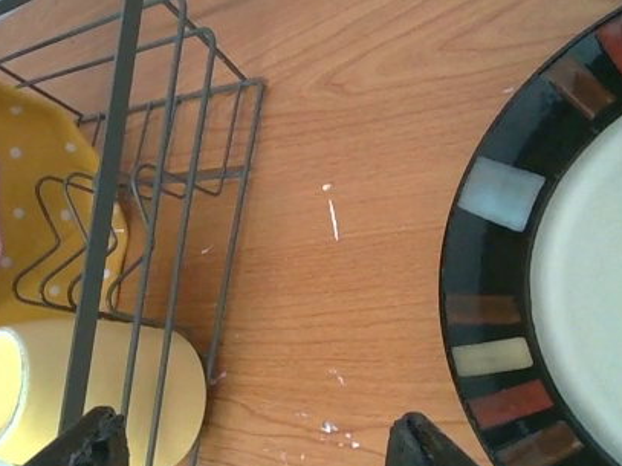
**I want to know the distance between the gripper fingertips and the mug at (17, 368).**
around 20.6cm

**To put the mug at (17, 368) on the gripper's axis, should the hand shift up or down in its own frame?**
down

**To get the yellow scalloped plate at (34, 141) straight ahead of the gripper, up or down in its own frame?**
down

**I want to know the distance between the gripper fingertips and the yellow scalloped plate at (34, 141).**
around 33.0cm

